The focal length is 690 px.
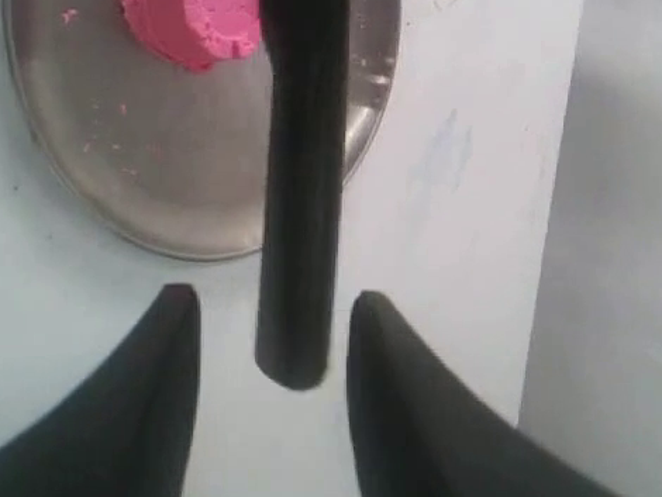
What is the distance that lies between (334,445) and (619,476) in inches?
16.67

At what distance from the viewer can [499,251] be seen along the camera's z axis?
623 millimetres

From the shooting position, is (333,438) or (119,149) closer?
(119,149)

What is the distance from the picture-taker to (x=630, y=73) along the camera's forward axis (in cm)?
74.5

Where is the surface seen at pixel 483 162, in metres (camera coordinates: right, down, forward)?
(0.128, -0.073, 0.588)

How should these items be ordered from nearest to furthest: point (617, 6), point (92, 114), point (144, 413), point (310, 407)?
point (144, 413) → point (92, 114) → point (310, 407) → point (617, 6)

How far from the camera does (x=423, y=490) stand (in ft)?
0.259

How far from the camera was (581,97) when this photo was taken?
774mm

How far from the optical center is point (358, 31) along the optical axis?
1.466 ft

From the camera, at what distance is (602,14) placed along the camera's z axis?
2.473ft

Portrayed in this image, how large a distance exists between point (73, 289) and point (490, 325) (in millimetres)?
396

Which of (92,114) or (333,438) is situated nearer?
(92,114)

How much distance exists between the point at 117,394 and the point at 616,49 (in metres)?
0.779

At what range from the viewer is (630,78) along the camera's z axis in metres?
0.745

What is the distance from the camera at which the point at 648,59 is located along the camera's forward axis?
0.734 metres

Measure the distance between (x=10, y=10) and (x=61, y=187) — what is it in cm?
8.4

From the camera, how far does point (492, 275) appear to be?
2.038ft

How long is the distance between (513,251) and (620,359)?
0.229 m

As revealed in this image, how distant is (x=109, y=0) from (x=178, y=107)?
0.215ft

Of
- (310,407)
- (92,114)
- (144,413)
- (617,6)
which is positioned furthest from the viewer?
(617,6)

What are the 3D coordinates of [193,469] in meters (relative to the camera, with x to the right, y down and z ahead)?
(-0.081, 0.129, 0.418)

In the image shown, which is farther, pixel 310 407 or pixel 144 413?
pixel 310 407

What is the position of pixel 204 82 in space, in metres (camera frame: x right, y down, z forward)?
(-0.070, -0.092, 0.376)
